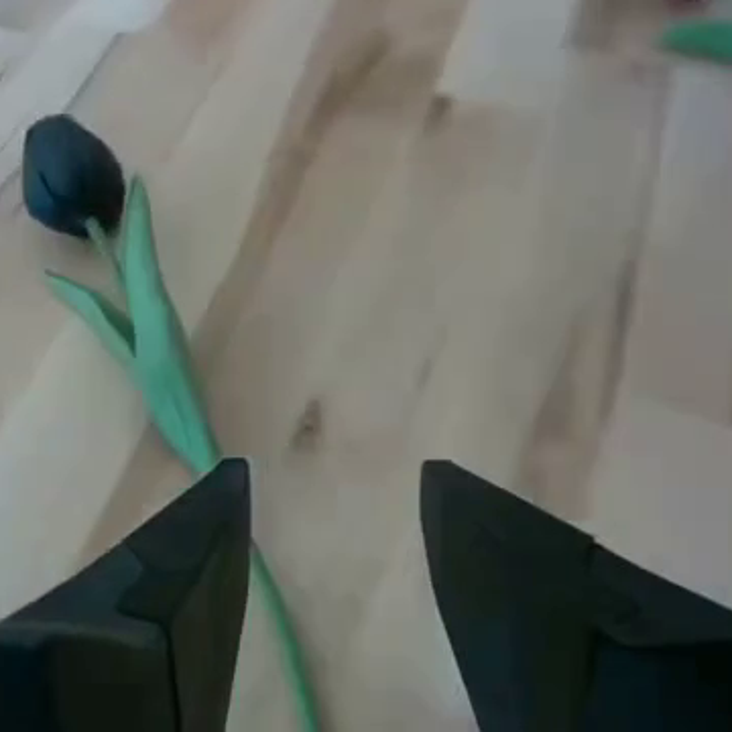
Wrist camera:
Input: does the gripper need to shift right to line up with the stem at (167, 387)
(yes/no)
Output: no
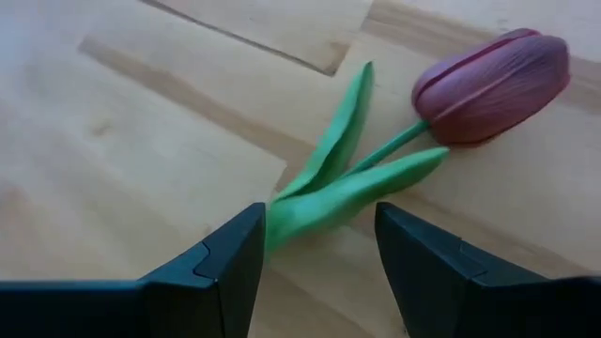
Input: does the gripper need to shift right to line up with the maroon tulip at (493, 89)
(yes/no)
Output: yes
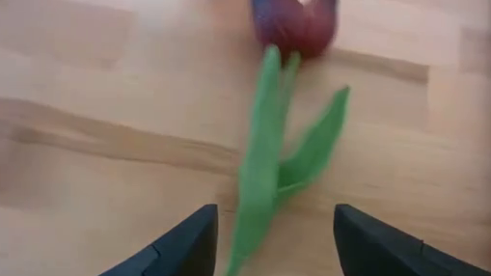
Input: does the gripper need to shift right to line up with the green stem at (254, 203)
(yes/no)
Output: no
